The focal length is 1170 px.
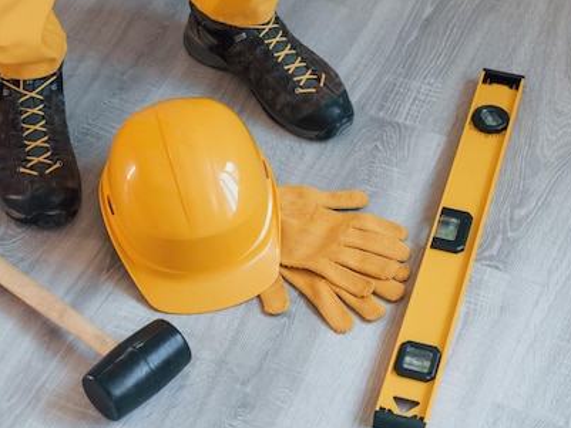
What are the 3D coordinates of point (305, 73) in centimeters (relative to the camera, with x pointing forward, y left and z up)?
(207, -4, 25)

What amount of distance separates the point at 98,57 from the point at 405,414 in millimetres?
964

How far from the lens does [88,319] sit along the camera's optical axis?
5.89ft

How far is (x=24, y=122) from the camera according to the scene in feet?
6.41

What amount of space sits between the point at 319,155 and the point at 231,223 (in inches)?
13.9

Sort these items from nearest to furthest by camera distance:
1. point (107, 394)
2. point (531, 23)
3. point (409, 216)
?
point (107, 394)
point (409, 216)
point (531, 23)

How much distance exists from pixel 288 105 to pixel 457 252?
42 centimetres

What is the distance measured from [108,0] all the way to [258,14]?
43cm

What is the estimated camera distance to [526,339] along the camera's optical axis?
1776 millimetres

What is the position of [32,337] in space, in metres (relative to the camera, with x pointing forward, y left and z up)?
(1.77, 0.38, -0.19)

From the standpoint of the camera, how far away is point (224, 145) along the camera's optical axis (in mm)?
1735

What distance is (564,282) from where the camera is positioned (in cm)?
185

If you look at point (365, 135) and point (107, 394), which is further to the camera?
point (365, 135)

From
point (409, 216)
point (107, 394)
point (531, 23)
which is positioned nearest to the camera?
point (107, 394)

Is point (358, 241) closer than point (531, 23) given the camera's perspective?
Yes

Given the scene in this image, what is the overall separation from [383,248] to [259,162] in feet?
0.80

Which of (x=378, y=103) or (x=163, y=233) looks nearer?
(x=163, y=233)

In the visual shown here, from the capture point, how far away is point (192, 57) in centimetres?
222

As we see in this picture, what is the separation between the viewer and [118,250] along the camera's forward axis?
6.06 ft

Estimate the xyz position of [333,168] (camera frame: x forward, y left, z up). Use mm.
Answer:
(2018, -84, 79)

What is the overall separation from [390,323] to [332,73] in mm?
522

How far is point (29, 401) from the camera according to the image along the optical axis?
169 cm

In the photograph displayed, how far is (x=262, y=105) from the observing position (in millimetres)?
2110
